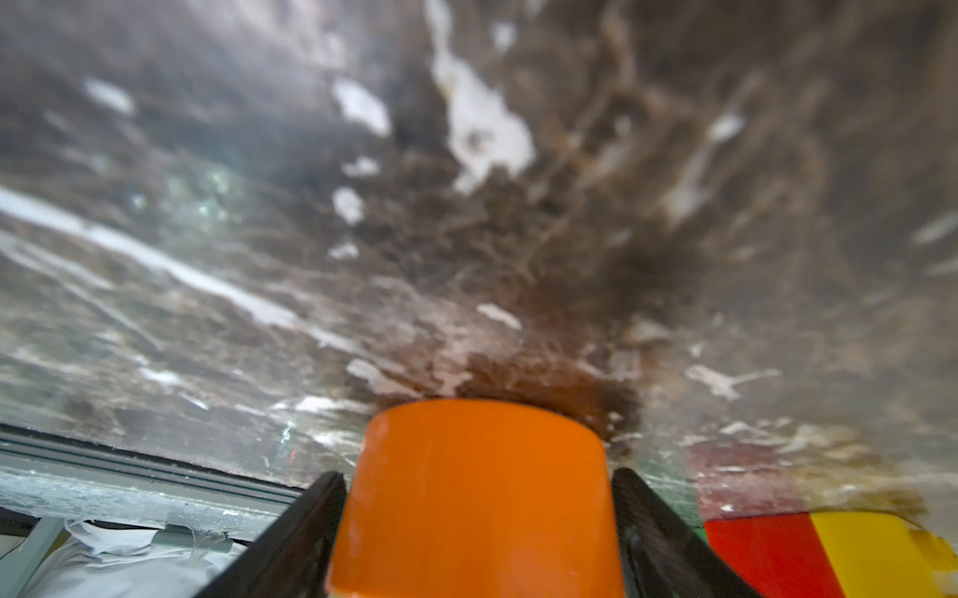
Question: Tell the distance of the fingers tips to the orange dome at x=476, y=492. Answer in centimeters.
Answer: That's about 4 centimeters.

